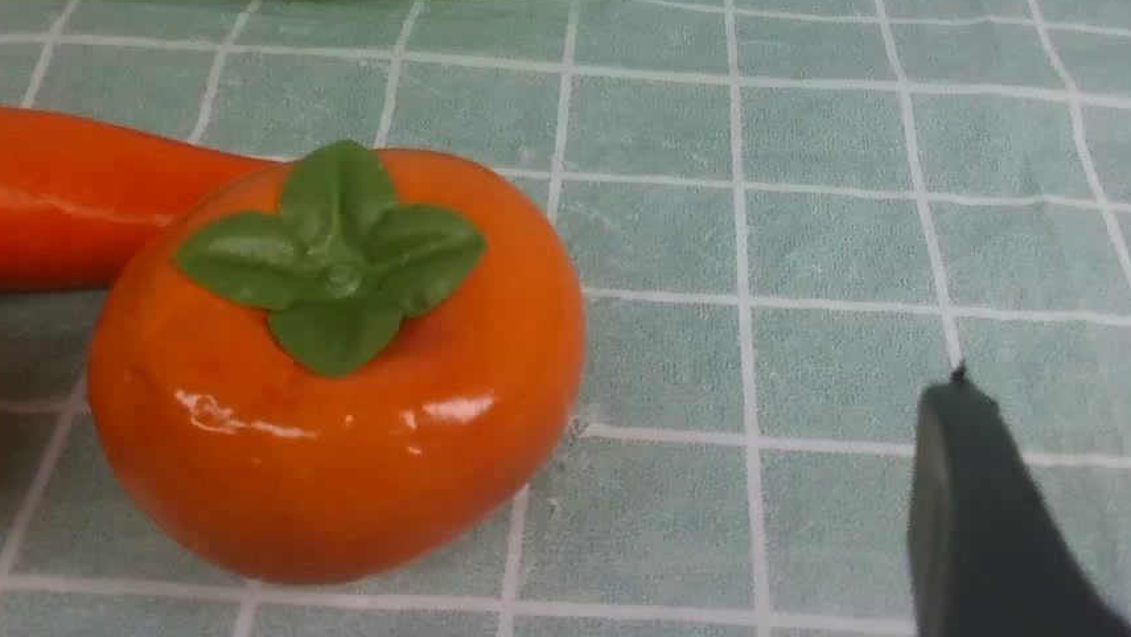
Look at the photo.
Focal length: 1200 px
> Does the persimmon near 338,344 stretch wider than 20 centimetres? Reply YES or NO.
NO
